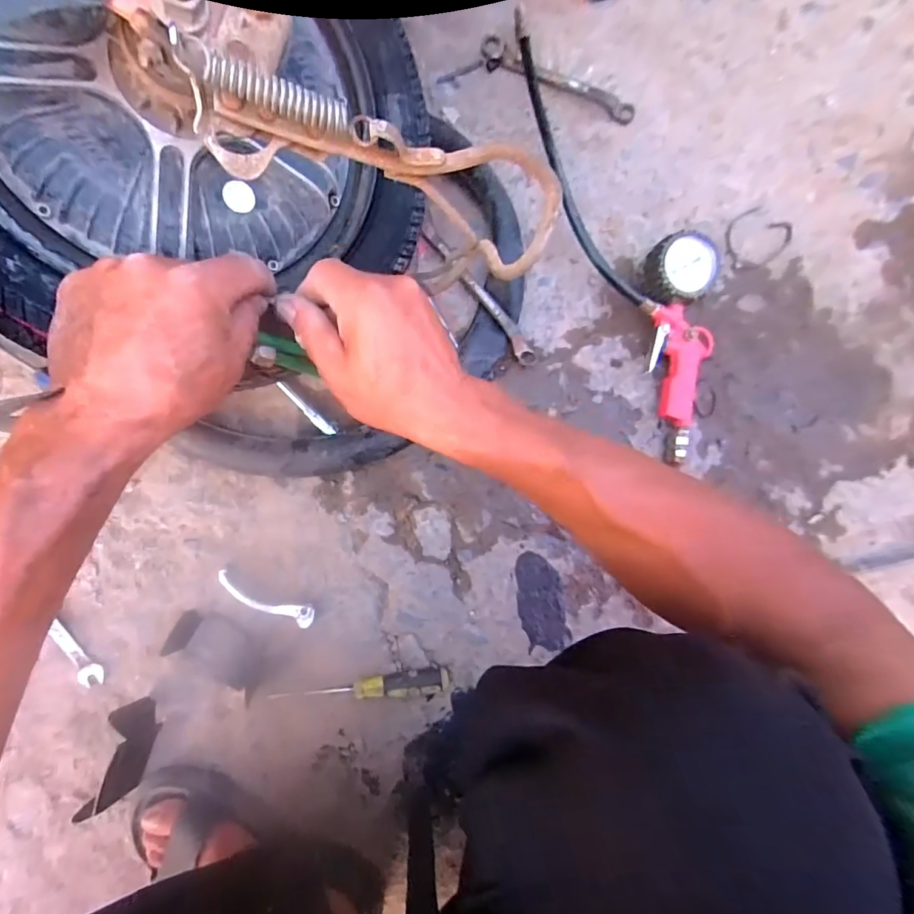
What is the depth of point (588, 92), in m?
0.504
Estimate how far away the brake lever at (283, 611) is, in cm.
51.2
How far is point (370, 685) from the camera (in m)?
0.499
